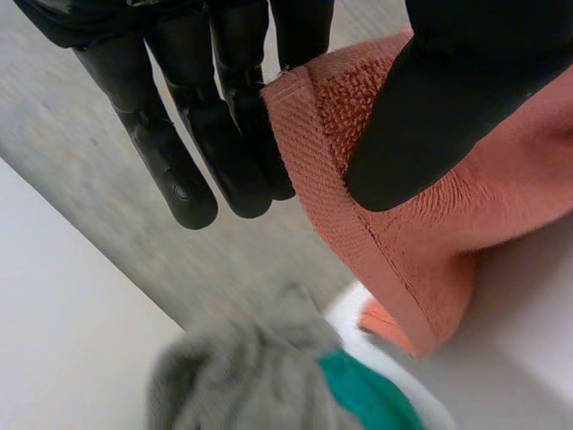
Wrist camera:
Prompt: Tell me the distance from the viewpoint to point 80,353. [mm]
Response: 384mm

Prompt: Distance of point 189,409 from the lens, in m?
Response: 0.332m

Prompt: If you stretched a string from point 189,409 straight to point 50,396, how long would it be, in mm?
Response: 126mm

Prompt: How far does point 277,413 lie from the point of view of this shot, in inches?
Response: 11.2in

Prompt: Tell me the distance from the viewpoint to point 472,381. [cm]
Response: 24.0cm

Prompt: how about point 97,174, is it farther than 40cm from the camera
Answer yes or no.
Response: yes

